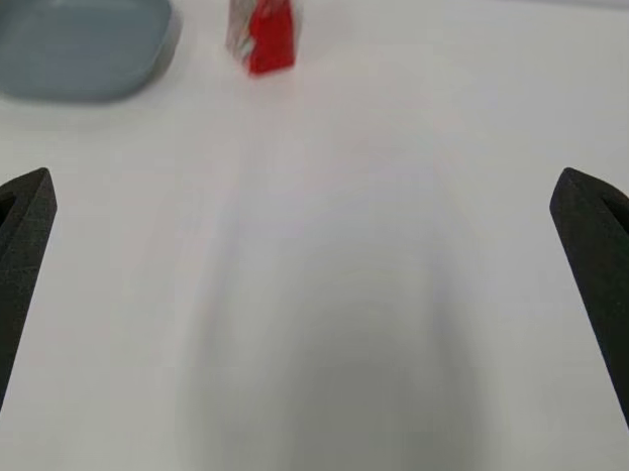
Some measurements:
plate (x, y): (67, 38)
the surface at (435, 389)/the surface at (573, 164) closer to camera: the surface at (435, 389)
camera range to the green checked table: no green checked table visible
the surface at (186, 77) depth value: 44.2 centimetres
